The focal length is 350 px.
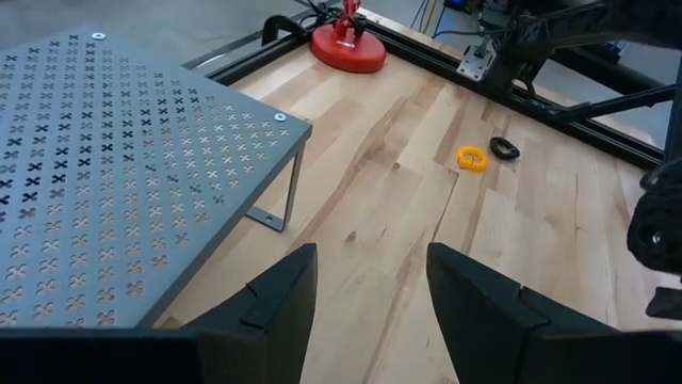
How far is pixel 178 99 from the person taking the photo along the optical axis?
0.253 meters

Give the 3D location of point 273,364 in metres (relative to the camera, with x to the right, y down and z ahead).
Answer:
(-0.012, 0.030, 0.060)

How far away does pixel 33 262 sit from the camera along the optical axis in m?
0.154

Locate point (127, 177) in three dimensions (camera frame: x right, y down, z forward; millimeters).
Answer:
(-125, -10, 197)

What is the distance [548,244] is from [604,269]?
2.99 inches

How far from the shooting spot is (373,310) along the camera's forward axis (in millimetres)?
325

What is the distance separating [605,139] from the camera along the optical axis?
2.129 feet

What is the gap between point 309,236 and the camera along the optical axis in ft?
1.199

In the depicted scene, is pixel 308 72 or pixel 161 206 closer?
pixel 161 206

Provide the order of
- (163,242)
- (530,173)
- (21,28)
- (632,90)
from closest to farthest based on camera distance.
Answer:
(163,242) < (530,173) < (632,90) < (21,28)

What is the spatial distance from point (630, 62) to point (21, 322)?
1191 mm

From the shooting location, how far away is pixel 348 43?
0.646 meters

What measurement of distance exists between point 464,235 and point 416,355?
16.8cm

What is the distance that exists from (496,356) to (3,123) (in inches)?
10.94

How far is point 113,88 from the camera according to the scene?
244 millimetres

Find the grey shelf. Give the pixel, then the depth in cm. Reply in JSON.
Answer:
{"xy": [117, 160], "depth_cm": 20.4}

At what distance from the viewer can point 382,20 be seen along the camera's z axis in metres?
0.813

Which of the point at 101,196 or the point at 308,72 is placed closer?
the point at 101,196
